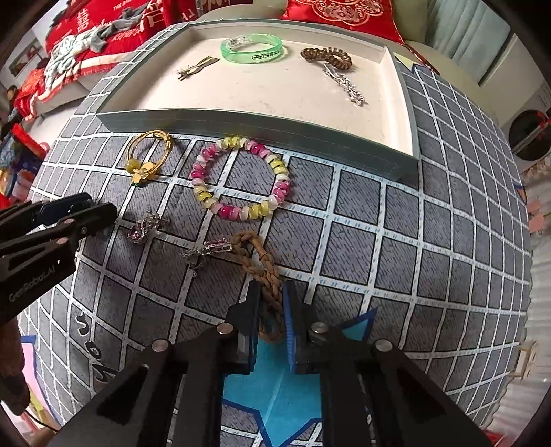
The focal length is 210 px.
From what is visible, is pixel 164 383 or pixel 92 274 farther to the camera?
pixel 92 274

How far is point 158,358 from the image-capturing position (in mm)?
58

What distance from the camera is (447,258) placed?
0.129 meters

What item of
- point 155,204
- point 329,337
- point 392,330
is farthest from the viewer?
point 155,204

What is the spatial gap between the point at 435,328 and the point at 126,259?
247mm

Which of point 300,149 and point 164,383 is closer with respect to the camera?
point 164,383

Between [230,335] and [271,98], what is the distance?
18.4 cm

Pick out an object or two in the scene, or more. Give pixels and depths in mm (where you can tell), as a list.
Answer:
- brown braided cord bracelet (265, 271)
- small silver clip (206, 250): 130 mm

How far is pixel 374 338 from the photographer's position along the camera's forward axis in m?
0.118

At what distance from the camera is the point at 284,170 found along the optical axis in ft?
0.459

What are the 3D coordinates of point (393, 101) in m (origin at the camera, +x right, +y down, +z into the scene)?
(0.126, -0.135, 0.156)

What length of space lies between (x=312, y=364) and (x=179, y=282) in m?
0.100

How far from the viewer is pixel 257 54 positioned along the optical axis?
0.166 metres

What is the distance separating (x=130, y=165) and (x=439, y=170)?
282 millimetres

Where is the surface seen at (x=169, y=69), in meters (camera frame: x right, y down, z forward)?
(-0.128, -0.209, 0.184)

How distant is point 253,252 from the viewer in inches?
5.28

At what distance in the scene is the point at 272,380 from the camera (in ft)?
0.374

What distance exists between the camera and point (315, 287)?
5.07 inches
